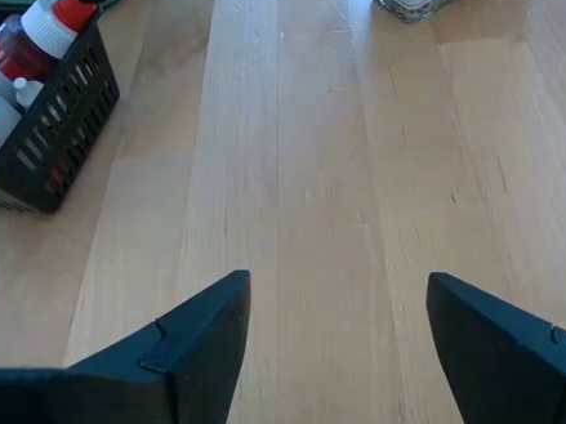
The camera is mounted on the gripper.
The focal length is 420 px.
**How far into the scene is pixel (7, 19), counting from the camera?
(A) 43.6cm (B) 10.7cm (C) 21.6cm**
(C)

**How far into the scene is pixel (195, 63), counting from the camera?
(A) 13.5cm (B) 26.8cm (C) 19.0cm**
(B)

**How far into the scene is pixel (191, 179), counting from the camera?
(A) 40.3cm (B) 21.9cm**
(B)

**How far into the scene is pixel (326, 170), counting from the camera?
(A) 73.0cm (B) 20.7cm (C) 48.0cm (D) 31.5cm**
(B)

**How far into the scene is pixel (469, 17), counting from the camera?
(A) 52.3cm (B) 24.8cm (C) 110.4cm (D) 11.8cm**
(B)

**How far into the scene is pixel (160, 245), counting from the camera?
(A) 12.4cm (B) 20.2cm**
(B)

